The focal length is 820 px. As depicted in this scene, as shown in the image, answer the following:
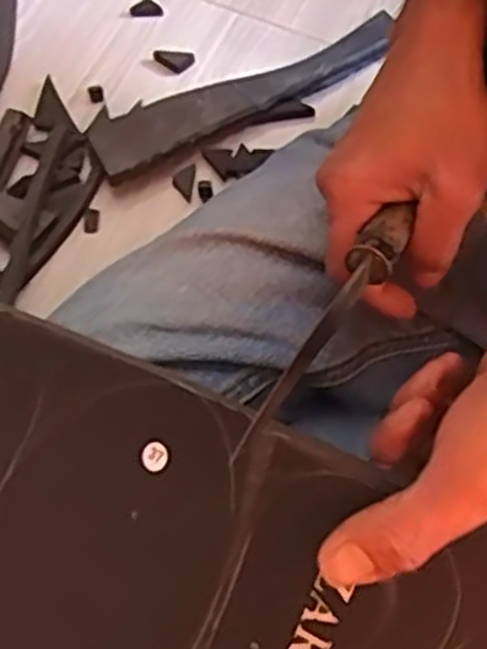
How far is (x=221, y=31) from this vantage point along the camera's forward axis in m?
0.623

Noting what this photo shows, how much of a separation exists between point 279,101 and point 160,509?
36.3cm

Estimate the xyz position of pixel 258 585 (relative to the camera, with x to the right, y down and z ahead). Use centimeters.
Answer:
(0.6, 8.8, 28.6)

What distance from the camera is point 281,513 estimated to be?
0.283 m

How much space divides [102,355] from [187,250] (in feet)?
0.320

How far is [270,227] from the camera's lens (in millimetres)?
409

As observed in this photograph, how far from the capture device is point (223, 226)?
0.410 m

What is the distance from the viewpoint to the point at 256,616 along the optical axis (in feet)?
0.937

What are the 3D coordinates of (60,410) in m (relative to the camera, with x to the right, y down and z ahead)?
(-0.069, 0.032, 0.330)

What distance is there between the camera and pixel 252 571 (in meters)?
0.287

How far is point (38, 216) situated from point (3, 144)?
6.9 centimetres

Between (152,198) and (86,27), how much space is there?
0.156m

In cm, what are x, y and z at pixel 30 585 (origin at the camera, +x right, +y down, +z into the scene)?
(-8.0, 9.9, 33.2)

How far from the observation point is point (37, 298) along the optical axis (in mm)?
547

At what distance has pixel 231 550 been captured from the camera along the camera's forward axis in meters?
0.291

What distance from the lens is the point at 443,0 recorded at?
0.337 m

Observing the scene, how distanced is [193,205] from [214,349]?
8.46 inches
